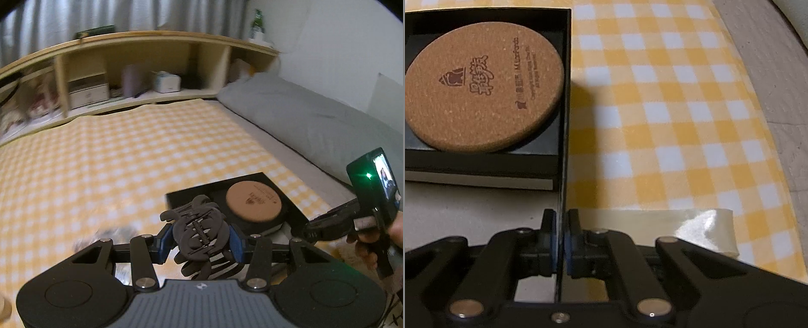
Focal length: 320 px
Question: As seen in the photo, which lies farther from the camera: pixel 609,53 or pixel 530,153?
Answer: Pixel 609,53.

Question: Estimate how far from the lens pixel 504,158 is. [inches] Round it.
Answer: 6 inches.

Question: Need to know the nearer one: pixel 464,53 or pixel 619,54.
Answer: Pixel 464,53.

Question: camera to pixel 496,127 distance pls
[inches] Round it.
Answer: 6 inches.

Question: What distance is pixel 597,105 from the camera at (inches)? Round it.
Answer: 9 inches.

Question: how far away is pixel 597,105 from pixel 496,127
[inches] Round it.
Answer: 4 inches.

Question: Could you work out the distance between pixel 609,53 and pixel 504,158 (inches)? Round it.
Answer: 6 inches.

